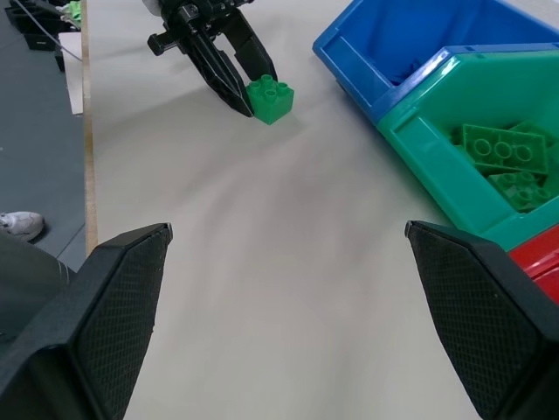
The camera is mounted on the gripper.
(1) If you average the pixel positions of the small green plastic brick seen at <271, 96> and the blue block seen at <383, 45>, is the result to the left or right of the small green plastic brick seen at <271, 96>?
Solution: Right.
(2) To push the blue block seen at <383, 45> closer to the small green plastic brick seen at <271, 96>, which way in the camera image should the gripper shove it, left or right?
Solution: Left.
